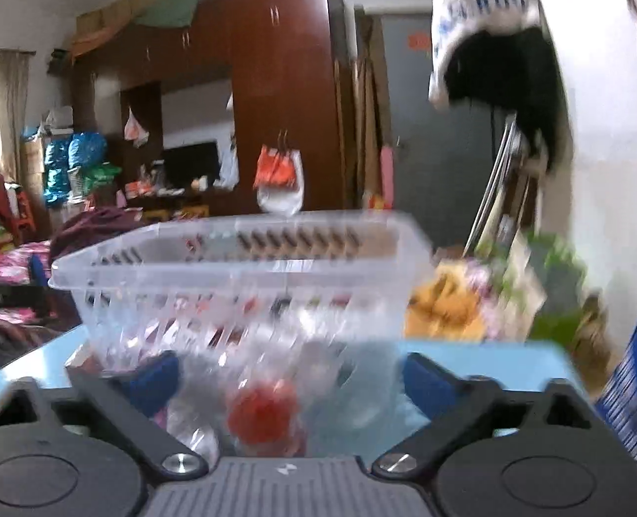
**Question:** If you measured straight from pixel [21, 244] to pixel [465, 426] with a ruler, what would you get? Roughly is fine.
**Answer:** 3.5 metres.

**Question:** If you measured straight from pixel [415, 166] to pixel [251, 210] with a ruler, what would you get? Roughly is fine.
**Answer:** 1.3 metres.

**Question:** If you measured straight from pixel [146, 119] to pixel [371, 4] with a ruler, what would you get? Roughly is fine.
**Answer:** 2.3 metres.

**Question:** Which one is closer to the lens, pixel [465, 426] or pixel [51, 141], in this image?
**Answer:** Pixel [465, 426].

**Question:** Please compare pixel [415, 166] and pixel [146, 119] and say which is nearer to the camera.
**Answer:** Pixel [415, 166].

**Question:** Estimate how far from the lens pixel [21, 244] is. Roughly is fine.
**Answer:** 2.4 metres.

